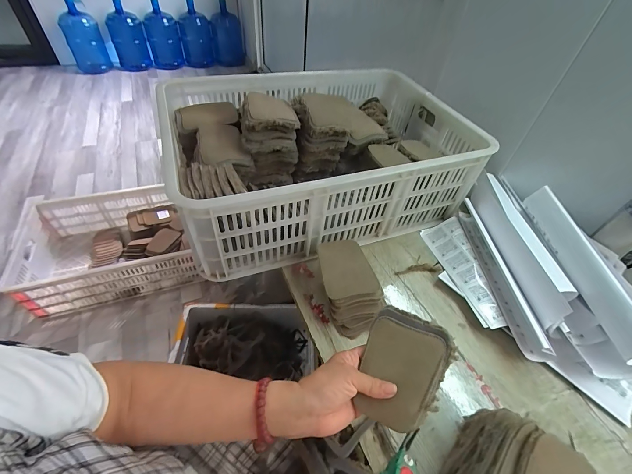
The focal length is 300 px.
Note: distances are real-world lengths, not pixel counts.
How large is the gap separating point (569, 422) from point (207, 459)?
20.49 inches

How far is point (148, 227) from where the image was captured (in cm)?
129.1

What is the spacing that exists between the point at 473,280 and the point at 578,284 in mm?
161

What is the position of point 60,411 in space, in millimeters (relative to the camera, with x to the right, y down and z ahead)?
(-188, 129, 218)

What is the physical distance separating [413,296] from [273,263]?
0.278 m

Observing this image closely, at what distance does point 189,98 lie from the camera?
0.692 m

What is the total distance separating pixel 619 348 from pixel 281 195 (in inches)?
21.69

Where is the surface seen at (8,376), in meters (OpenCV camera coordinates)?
(-0.200, 0.091, 0.192)

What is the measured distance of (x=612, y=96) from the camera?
0.615 m

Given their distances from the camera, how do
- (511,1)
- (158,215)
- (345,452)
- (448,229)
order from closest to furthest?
(345,452), (448,229), (511,1), (158,215)

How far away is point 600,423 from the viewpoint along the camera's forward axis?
1.445 feet

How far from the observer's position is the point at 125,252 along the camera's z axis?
3.935 feet

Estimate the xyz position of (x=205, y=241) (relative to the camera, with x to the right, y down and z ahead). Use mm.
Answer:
(-173, 7, 463)

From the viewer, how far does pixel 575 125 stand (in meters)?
0.669

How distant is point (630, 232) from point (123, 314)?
4.637ft

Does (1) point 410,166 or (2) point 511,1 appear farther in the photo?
(2) point 511,1

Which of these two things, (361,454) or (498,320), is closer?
(361,454)

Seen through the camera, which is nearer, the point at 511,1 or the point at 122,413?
the point at 122,413

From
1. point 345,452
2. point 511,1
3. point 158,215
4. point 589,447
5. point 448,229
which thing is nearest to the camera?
point 345,452

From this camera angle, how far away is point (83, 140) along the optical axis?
1.973 meters

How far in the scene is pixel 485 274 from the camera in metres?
0.580

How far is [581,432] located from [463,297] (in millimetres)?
239

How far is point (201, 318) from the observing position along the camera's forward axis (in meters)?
0.982
